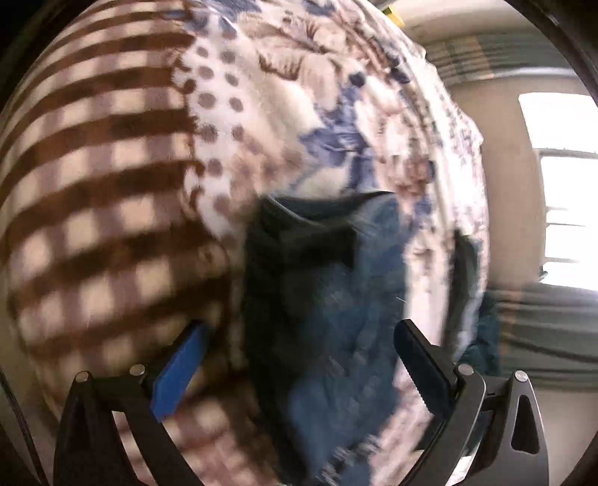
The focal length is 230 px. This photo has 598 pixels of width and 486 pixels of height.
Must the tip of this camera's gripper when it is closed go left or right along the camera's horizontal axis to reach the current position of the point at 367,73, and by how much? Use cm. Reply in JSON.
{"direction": "right", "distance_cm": 7.8}

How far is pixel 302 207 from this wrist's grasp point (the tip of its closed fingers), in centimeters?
6.2

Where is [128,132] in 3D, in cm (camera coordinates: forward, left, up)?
(7.4, 8.0, 5.6)

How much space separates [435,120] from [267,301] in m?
0.529

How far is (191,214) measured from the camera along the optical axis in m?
0.101

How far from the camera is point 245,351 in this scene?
0.124 metres

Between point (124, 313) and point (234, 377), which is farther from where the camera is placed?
point (234, 377)

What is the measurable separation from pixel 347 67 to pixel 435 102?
1.437 feet

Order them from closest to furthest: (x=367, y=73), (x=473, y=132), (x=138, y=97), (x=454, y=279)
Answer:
(x=138, y=97), (x=367, y=73), (x=454, y=279), (x=473, y=132)

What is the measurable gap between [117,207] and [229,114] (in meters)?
0.076

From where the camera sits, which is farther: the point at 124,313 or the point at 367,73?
the point at 367,73

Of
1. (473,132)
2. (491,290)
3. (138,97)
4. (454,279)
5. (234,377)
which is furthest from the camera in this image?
(491,290)

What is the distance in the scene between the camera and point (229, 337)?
0.385 feet

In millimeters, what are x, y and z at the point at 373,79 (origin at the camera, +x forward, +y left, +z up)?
(208, -89, 209)

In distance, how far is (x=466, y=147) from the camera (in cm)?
71.1

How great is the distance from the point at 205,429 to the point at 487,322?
137.0 cm

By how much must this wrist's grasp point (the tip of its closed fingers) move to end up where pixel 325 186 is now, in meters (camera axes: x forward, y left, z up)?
(0.026, -0.018, 0.082)

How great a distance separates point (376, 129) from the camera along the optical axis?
8.12 inches

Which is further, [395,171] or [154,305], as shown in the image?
[395,171]

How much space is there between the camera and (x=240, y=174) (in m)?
0.115

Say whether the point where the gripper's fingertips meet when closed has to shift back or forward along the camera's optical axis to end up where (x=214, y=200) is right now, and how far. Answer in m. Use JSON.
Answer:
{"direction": "back", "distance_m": 0.023}

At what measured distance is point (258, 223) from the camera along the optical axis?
12.3 cm

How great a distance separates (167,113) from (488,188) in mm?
1826

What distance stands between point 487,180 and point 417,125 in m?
1.480

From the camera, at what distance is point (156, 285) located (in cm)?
9.1

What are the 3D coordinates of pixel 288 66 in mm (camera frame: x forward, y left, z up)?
(126, 9, 136)

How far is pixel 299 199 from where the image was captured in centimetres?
13.9
